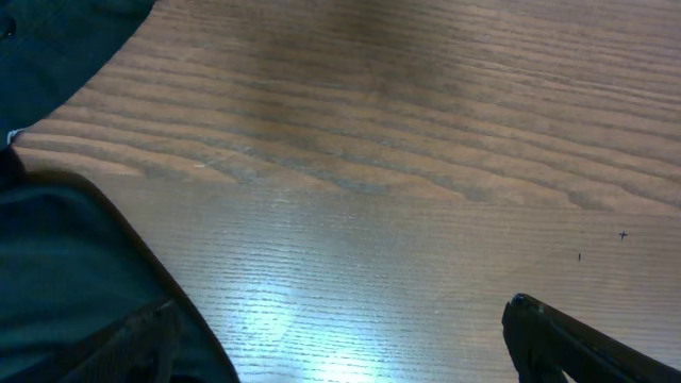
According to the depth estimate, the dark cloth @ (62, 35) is twenty-one centimetres from the camera.
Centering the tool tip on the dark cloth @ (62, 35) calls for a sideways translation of seventeen centimetres left.
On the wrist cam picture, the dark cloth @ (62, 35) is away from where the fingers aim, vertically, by seven centimetres up.
